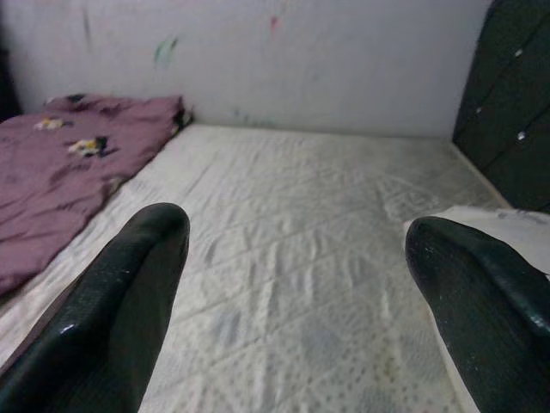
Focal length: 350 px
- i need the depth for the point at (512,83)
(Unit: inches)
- approx. 36 inches
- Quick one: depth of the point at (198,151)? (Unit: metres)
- approx. 1.15 metres
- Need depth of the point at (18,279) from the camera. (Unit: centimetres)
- approx. 60 centimetres
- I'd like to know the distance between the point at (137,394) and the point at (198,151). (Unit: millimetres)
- approx. 1122 millimetres
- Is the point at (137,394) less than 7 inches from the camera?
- yes
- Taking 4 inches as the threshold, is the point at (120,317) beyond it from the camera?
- no
